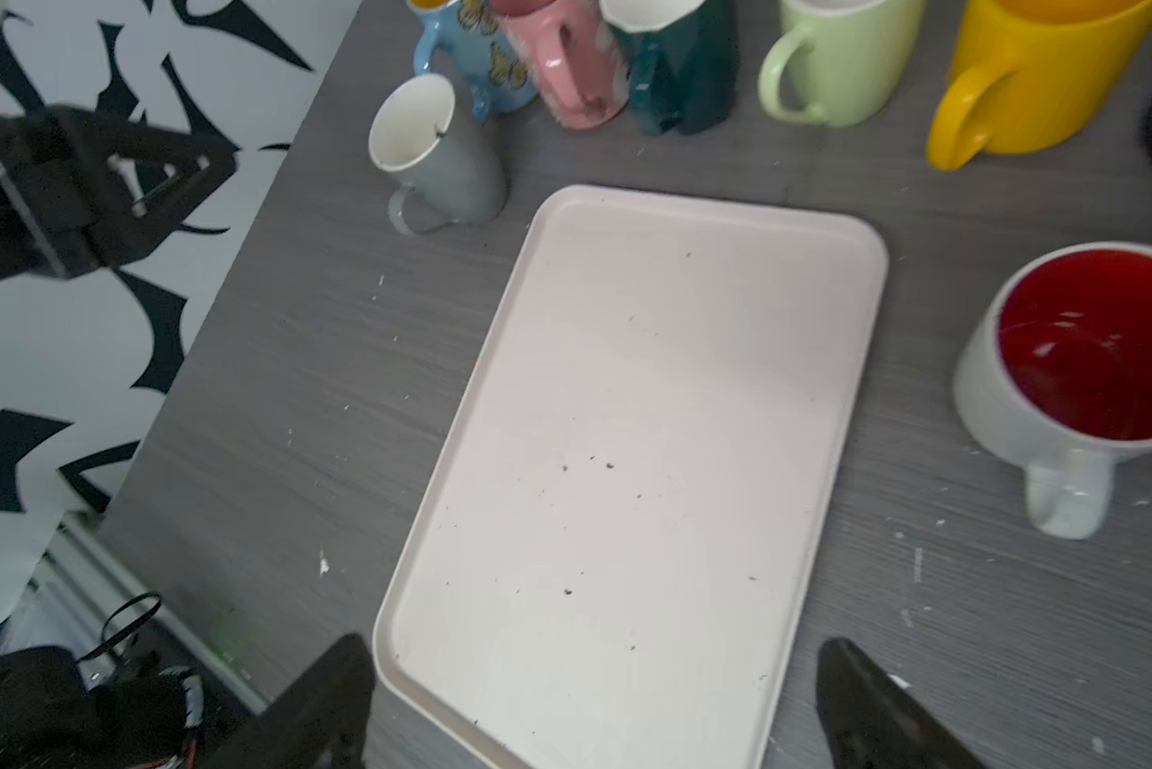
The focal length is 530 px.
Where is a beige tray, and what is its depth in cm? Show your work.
Pixel: (631, 415)
Edges: (439, 453), (816, 551)
Apparent size = √((816 − 439)² + (551 − 453)²) = 390 px
Physical size ≈ 27.5 cm
Depth = focal length × physical size ÷ apparent size = 530 × 27.5 ÷ 390 = 37.4 cm
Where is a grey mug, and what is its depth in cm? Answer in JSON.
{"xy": [435, 155], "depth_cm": 40.0}
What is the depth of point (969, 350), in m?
0.268
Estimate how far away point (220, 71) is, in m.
0.636
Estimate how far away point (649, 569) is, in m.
0.339
